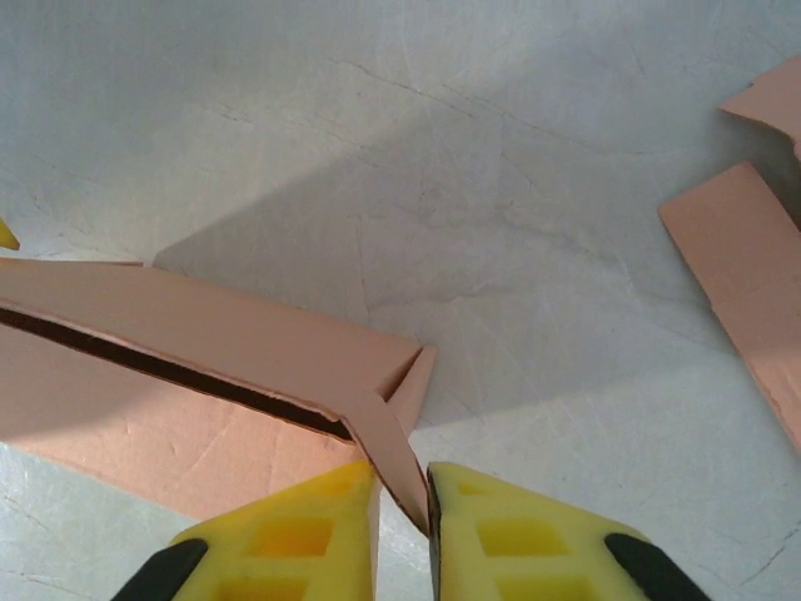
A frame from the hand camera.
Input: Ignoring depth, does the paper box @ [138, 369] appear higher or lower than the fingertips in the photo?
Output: The paper box @ [138, 369] is higher in the photo.
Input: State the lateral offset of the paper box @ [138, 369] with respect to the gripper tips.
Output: About 59 millimetres left, I think.
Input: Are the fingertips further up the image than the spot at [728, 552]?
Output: Yes.
